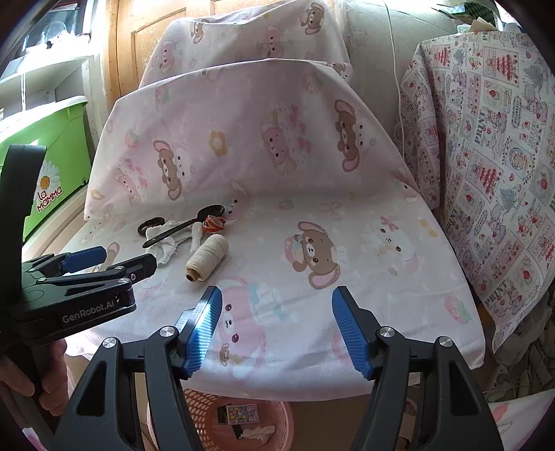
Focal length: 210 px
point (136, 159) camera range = 27.2 centimeters
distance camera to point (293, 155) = 27.0 centimeters
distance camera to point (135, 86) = 49.6 centimeters
